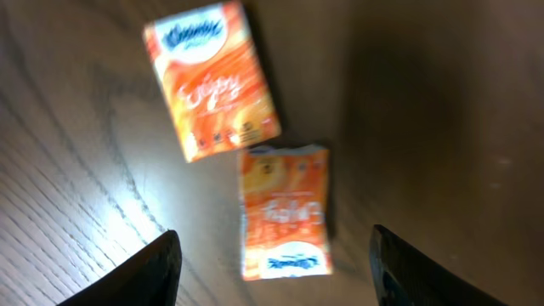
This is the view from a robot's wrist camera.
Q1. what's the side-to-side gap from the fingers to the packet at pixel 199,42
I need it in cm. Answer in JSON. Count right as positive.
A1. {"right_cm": -3.7}

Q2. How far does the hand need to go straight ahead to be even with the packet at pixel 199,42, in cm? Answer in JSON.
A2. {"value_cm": 8.1}

